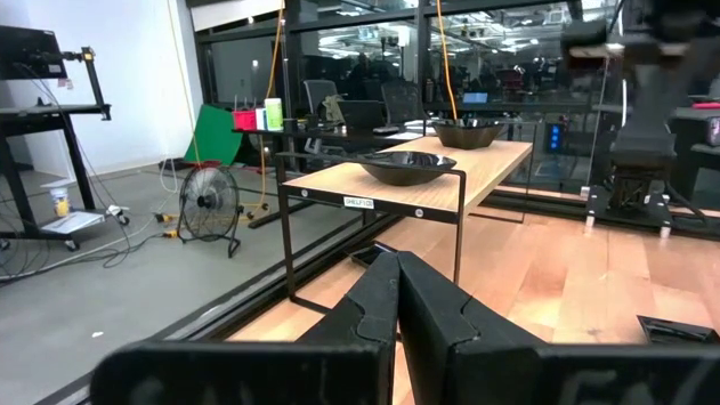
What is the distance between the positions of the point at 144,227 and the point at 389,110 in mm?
2452

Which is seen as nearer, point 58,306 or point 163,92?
point 58,306

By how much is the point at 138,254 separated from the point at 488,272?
2.965 meters

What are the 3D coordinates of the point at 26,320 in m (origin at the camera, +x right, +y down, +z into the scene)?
(-1.828, 0.645, 2.015)

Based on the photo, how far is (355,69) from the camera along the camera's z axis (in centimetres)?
383.6

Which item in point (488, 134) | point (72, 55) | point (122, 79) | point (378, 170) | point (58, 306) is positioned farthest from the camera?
point (122, 79)

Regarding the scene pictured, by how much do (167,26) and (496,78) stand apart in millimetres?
3833

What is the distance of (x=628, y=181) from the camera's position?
0.632 m

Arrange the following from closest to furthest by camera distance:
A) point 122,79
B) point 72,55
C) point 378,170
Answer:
point 378,170 < point 72,55 < point 122,79

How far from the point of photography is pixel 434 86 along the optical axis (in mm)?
3615

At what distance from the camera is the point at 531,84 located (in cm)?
340.3

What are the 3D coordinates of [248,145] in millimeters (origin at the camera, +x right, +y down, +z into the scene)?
(-1597, -816, 5294)

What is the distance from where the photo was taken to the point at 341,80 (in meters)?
3.910

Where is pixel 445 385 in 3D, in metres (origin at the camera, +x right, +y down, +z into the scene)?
(0.014, 0.031, 0.061)

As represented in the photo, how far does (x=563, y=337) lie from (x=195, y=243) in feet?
9.852

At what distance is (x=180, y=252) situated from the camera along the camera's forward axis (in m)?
2.794

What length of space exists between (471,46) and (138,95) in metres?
3.738

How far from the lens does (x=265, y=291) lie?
17.42 inches

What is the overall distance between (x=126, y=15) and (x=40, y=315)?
3410mm

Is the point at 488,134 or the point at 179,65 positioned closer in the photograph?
the point at 488,134

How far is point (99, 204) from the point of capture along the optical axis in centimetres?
377.6

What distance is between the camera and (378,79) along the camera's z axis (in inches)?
149.08

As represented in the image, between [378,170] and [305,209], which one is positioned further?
[305,209]
